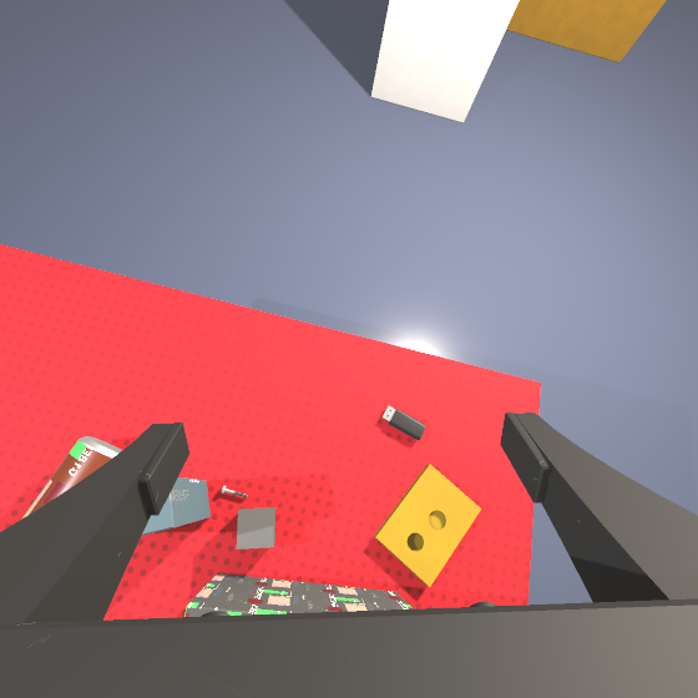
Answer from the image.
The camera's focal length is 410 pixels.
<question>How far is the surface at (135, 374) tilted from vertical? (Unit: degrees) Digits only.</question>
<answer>90</answer>
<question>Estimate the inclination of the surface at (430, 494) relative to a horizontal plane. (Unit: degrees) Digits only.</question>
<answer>0</answer>
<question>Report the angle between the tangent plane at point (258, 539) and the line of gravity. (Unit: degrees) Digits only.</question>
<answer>90</answer>
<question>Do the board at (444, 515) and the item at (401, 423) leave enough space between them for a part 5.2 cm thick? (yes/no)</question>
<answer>No</answer>
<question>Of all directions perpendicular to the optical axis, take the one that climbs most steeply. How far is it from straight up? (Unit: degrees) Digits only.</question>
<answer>70</answer>
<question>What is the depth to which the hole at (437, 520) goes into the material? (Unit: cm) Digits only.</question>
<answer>0.4</answer>
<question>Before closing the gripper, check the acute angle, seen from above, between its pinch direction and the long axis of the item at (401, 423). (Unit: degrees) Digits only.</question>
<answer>31</answer>
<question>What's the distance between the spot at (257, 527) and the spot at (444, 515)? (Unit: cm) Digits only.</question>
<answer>17.2</answer>
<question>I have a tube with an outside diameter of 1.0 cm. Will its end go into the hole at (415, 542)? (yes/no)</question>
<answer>Yes</answer>
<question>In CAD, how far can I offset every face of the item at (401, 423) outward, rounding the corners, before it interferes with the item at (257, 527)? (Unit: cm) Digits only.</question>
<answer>13.2</answer>
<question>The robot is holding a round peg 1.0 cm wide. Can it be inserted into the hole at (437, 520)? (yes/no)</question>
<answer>Yes</answer>
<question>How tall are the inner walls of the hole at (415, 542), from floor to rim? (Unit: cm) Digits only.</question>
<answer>0.9</answer>
